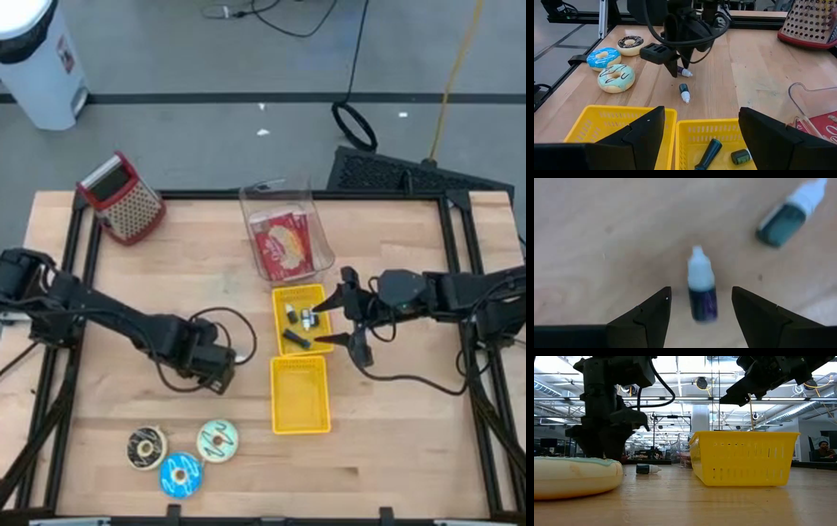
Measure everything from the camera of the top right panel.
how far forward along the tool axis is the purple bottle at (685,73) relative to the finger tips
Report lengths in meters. 0.271
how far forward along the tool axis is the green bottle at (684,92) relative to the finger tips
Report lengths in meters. 0.205
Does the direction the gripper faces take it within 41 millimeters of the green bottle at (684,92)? no
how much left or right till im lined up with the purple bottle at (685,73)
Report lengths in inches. 0.5 to the left
